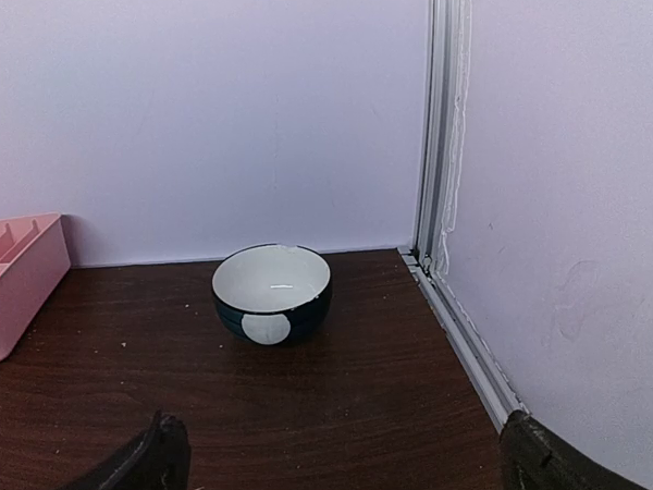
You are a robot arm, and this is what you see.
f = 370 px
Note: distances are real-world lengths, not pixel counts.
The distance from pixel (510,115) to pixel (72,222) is 0.572 metres.
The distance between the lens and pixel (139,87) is 0.388 metres.
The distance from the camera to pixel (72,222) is 0.452 metres.
